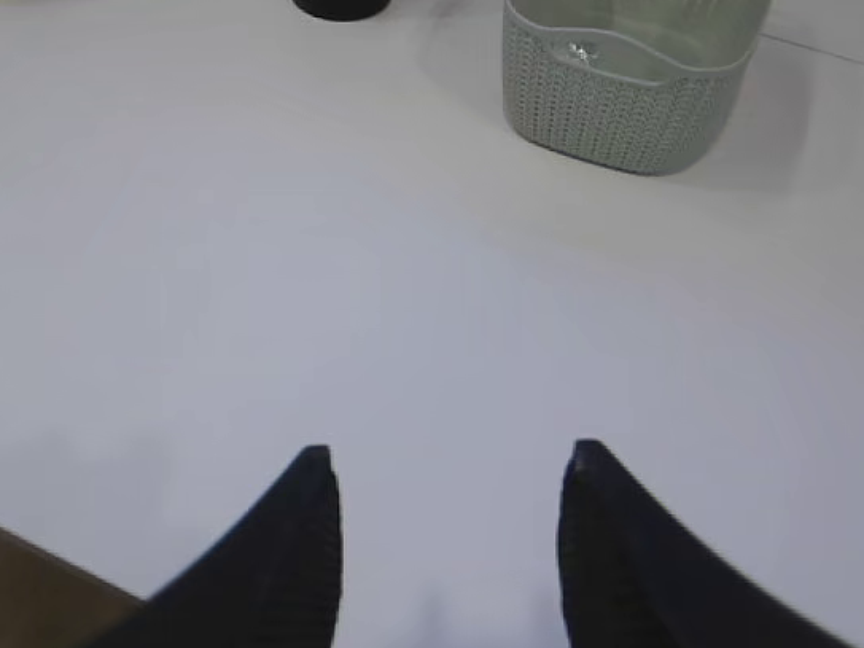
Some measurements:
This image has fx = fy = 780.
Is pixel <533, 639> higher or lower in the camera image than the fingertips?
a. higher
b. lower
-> b
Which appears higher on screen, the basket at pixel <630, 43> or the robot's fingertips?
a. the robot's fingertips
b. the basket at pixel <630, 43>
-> b
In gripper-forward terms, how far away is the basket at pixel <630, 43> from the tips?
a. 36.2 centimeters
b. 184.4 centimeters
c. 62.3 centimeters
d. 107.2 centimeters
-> a
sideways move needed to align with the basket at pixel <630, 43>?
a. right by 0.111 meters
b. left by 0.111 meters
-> a
